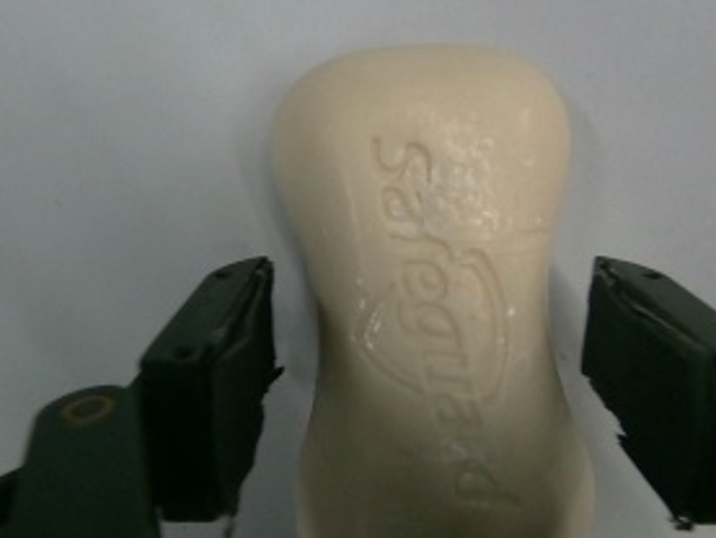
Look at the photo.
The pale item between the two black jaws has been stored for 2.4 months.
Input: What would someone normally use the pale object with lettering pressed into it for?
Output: It is normally used for washing hands and body.
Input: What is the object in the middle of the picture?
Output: A cream-coloured bar of soap
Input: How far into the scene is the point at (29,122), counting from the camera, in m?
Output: Its depth is about 0.116 metres.
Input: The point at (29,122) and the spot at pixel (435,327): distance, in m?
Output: Around 0.093 metres, point to point.
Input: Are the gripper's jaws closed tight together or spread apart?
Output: The jaws are spread apart, with a gap between them.
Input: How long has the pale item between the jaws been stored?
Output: 2.4 months
